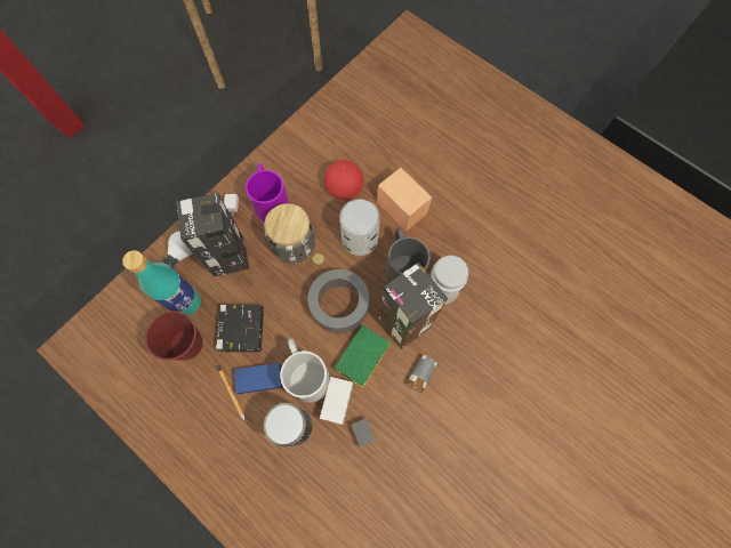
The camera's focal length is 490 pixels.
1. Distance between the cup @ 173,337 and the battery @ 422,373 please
47.1 centimetres
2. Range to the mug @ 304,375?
89.8 centimetres
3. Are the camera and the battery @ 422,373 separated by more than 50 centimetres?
yes
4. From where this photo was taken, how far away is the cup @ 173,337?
91.7 centimetres
